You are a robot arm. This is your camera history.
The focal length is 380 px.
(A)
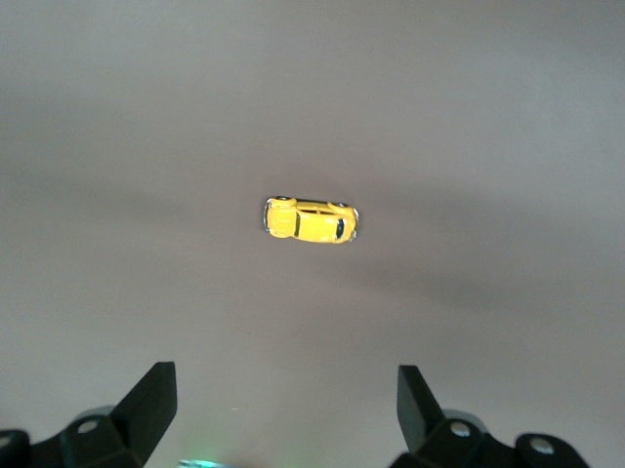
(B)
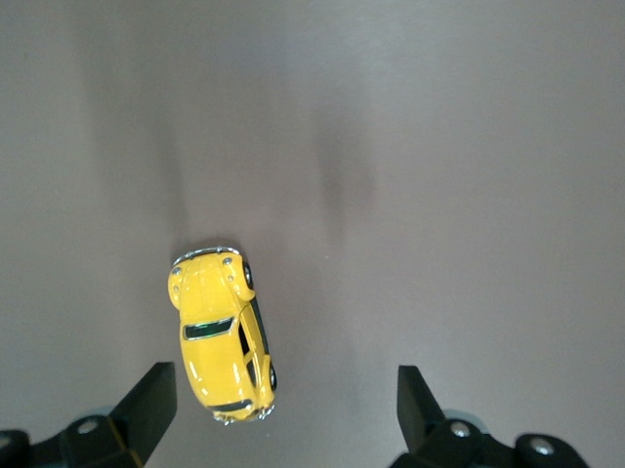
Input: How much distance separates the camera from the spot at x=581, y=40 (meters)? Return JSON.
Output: {"answer_m": 0.208}
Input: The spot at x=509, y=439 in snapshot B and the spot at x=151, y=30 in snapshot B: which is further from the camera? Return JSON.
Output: {"answer": "spot at x=509, y=439 in snapshot B"}
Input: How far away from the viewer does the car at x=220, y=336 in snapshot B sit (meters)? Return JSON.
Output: {"answer_m": 0.206}
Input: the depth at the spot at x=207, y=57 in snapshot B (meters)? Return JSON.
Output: {"answer_m": 0.215}
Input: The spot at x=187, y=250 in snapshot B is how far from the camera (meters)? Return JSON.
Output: {"answer_m": 0.234}
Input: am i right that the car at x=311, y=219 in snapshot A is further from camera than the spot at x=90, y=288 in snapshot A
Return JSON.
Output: {"answer": false}
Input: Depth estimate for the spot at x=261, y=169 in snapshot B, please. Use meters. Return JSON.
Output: {"answer_m": 0.224}
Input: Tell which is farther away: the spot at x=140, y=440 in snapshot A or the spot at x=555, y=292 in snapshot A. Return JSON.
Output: {"answer": "spot at x=555, y=292 in snapshot A"}
